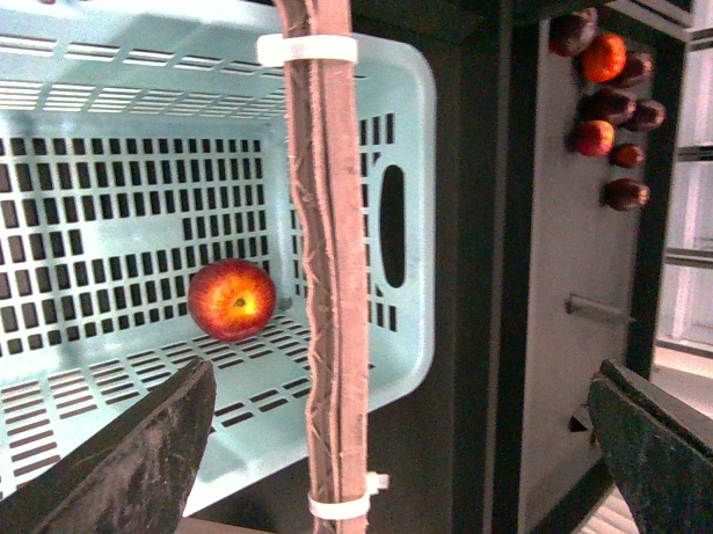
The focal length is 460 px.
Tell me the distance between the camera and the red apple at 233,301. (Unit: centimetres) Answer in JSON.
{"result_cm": 42.2}
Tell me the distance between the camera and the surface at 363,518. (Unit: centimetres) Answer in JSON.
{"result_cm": 21.8}
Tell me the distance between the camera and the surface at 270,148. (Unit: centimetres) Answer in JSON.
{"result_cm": 48.4}
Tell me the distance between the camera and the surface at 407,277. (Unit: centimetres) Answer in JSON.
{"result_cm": 40.0}
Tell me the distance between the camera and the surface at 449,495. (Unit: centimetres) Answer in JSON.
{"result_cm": 80.3}
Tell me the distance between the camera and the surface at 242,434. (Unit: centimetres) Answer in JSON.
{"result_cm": 32.1}
